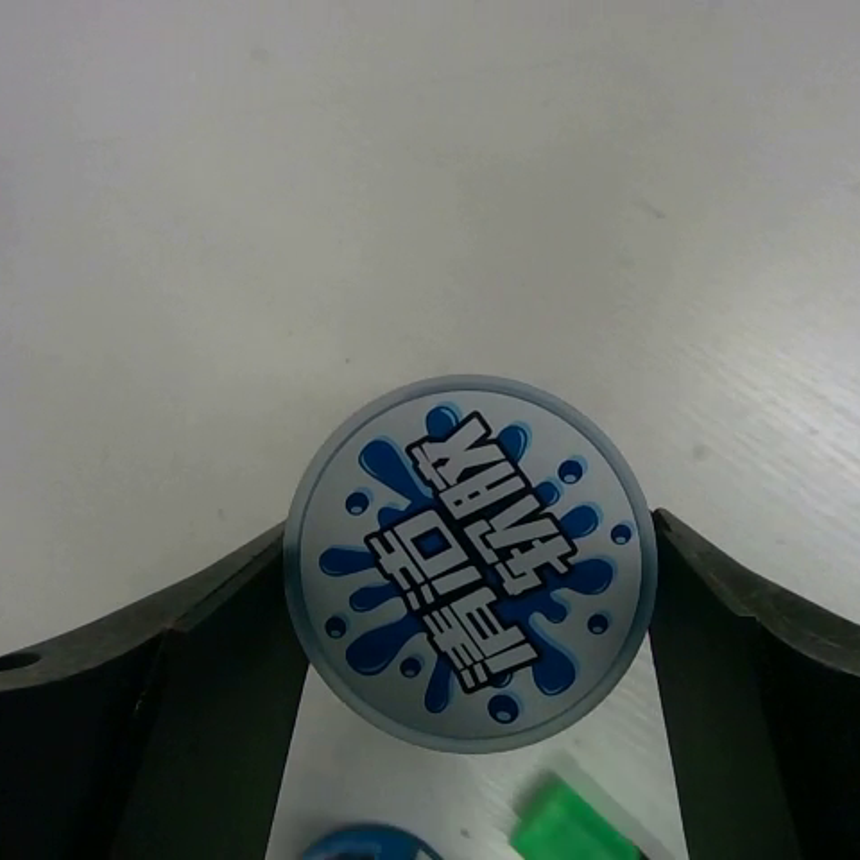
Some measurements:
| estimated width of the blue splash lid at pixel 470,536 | 2.5 in |
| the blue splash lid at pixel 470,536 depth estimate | 4.7 in |
